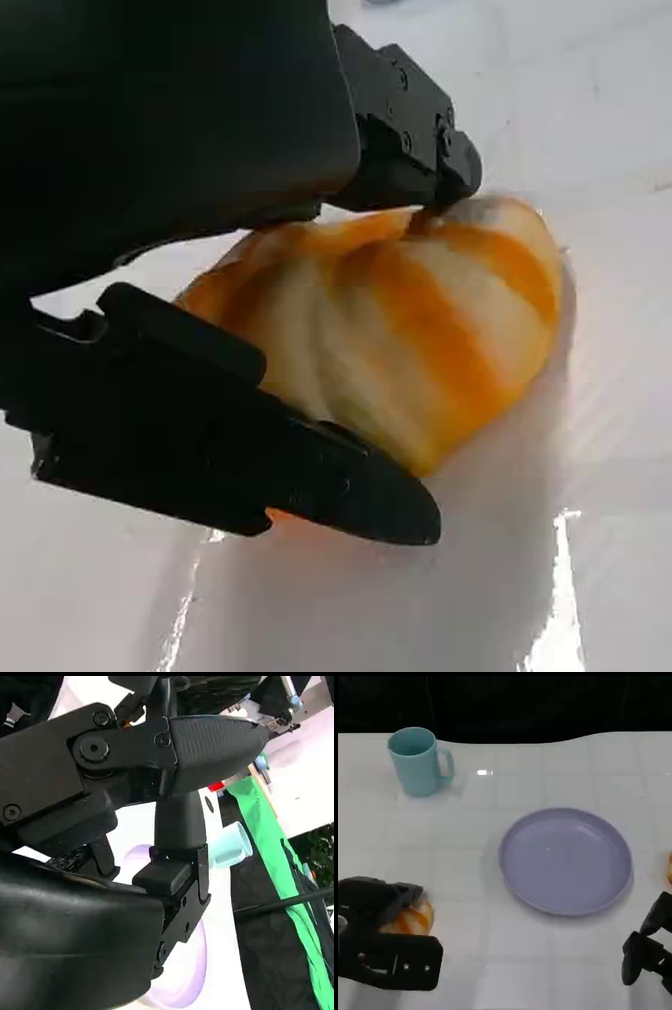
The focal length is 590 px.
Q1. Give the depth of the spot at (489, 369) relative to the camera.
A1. 0.132 m

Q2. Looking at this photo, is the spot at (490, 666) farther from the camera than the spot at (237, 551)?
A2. No

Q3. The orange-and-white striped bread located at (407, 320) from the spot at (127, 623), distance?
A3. 0.112 m

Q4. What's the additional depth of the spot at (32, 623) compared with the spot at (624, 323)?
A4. 0.031 m

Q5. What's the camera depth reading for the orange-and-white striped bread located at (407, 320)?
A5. 0.129 m

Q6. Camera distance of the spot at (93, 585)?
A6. 0.173 m

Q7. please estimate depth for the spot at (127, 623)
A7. 0.159 m

